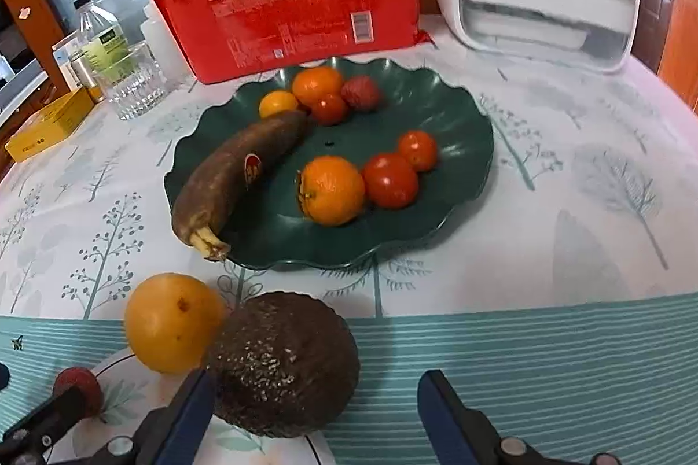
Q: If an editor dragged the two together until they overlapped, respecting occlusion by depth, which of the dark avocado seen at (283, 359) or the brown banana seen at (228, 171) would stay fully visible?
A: the dark avocado
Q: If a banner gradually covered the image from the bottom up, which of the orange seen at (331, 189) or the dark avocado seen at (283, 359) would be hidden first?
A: the dark avocado
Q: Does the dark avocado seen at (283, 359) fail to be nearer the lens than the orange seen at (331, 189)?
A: no
